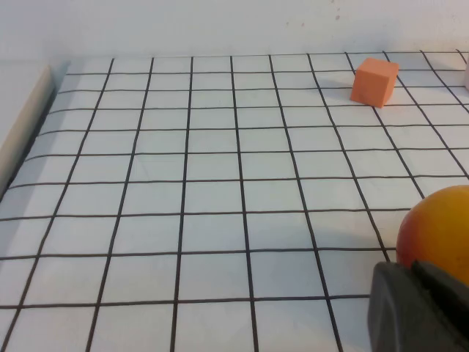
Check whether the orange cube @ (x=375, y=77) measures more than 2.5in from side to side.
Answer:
No
